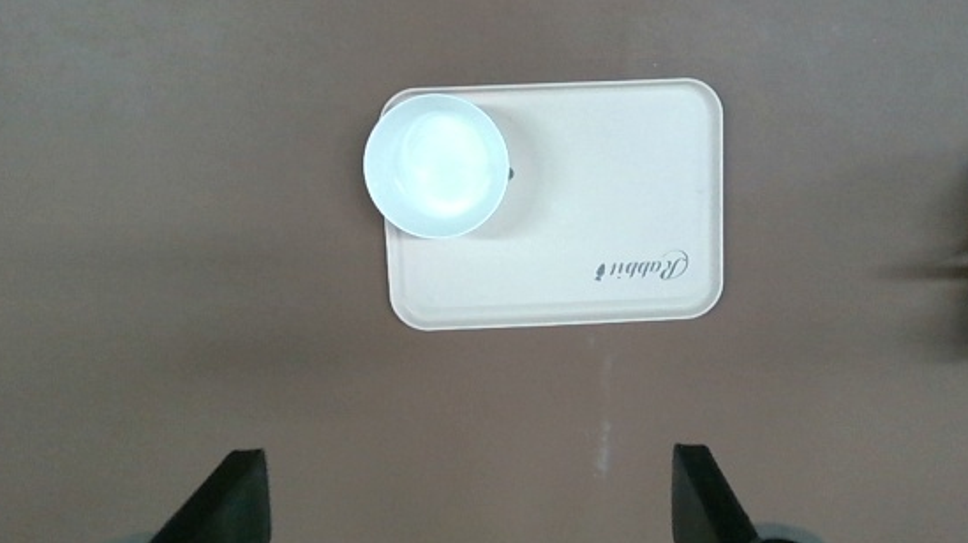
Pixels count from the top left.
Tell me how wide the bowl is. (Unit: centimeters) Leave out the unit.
11.8

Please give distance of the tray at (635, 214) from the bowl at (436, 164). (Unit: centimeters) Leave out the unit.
18.5

